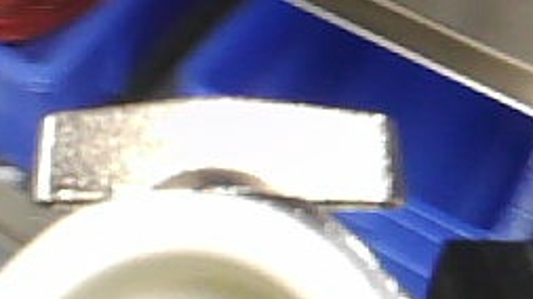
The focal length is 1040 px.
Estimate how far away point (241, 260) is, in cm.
10.6
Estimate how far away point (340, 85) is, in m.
1.088
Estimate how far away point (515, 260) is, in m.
0.110
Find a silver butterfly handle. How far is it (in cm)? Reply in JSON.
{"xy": [213, 152], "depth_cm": 12.3}
